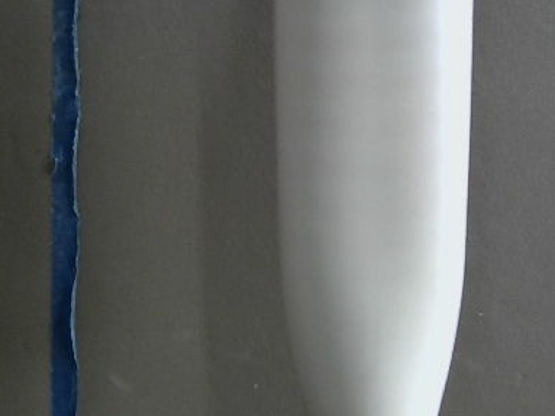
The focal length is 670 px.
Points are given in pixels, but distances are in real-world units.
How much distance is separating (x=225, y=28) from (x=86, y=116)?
0.058 m

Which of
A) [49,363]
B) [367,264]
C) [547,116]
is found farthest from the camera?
[49,363]

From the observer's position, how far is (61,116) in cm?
23.7

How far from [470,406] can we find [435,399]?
11.6 centimetres

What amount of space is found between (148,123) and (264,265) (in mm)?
64

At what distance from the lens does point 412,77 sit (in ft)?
0.414

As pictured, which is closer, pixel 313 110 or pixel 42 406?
pixel 313 110

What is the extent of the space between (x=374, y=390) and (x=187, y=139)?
13.1 centimetres

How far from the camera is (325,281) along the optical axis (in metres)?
0.129

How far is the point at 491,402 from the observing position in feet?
0.784

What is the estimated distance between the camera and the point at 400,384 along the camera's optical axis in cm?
12.9

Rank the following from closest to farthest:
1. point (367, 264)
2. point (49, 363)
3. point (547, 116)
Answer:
point (367, 264) → point (547, 116) → point (49, 363)

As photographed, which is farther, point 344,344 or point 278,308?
point 278,308

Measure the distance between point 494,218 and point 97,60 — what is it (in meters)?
0.149

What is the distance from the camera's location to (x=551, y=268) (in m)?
0.231

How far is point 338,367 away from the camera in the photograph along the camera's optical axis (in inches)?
5.11

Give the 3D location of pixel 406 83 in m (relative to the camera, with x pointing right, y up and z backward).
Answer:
(0.025, 0.024, -0.126)

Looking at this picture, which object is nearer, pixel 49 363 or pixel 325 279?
pixel 325 279

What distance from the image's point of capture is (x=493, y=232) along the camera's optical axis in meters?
0.231

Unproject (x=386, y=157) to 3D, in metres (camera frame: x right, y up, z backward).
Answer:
(0.021, 0.010, -0.126)

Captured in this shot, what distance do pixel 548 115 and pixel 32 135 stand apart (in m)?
0.179

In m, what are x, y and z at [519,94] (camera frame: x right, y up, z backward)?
(0.083, 0.039, -0.225)

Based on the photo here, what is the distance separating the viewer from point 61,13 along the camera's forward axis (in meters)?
0.232
